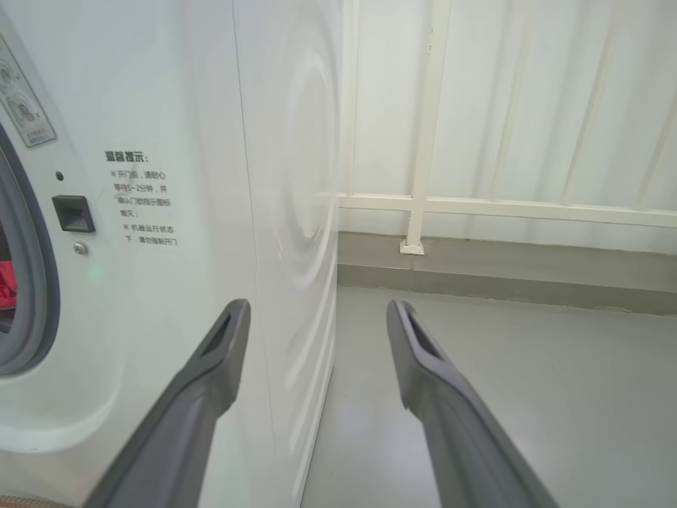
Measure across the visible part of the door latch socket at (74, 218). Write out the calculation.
Real span ≈ 2.2 cm
Edges: (68, 195), (78, 232)
Apparent span = √((78 − 68)² + (232 − 195)²) = 38 px
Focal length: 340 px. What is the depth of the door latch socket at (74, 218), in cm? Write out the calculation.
Distance = focal length × real span ÷ apparent span = 340 × 2.2 ÷ 38 = 19.7 cm
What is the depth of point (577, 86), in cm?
81.0
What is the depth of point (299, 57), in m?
0.27
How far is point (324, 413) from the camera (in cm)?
60.2
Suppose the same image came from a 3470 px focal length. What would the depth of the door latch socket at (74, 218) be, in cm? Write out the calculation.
Distance = focal length × real span ÷ apparent span = 3470 × 2.2 ÷ 38 = 200.9 cm
